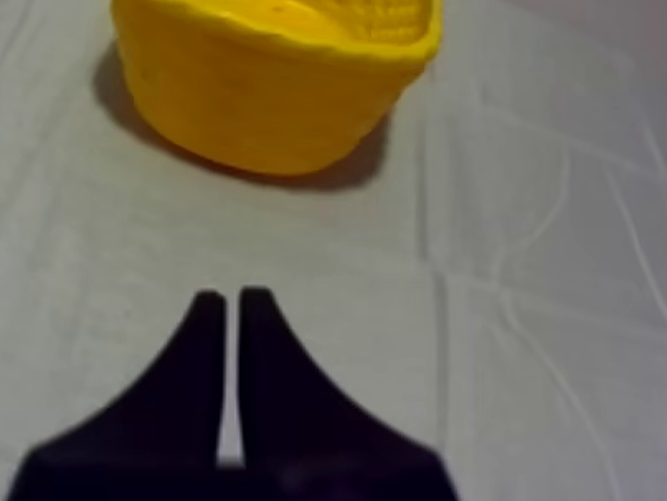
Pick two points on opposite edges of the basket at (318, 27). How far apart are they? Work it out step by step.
Real span ≈ 17.0 cm
Edge pixels: (116, 27), (439, 27)
Apparent span = 439 - 116 = 323 px
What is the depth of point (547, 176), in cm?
43.3
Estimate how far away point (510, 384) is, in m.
0.310
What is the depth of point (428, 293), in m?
0.336
